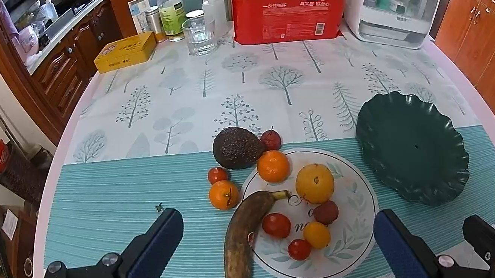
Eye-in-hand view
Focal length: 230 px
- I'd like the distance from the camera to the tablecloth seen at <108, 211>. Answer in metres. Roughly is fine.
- 0.29 m
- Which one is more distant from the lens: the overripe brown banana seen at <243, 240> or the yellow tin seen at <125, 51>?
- the yellow tin
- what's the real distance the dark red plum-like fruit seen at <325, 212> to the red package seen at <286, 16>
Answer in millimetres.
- 450 mm
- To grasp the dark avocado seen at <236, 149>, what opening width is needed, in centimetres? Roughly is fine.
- 7 cm
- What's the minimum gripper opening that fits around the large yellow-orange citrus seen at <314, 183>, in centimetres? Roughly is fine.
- 5 cm
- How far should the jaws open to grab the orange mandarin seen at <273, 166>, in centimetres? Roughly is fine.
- 5 cm
